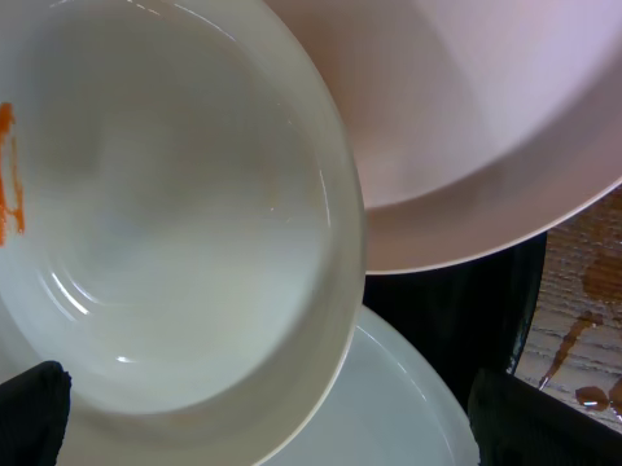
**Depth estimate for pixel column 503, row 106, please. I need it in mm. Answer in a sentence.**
The estimated depth of pixel column 503, row 106 from the camera is 133 mm.

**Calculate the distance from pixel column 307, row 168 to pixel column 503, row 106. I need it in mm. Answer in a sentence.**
A string stretched from pixel column 307, row 168 to pixel column 503, row 106 would measure 62 mm.

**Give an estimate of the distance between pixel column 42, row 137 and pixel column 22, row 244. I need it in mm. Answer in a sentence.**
Pixel column 22, row 244 lies at a distance from pixel column 42, row 137 of about 46 mm.

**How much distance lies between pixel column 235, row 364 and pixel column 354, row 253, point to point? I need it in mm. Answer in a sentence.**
Pixel column 354, row 253 lies at a distance from pixel column 235, row 364 of about 66 mm.

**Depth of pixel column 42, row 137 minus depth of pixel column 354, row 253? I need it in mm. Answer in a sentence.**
Subtracting the depth of pixel column 354, row 253 from that of pixel column 42, row 137 gives 28 mm.

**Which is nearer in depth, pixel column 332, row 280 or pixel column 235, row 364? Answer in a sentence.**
Between pixel column 332, row 280 and pixel column 235, row 364, the one more in the foreground is pixel column 332, row 280.

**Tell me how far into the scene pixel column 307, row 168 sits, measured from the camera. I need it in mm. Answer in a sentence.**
The camera is separated from pixel column 307, row 168 by 137 mm.

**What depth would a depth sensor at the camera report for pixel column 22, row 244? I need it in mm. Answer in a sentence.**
The distance between the camera and pixel column 22, row 244 comes out to 163 mm.

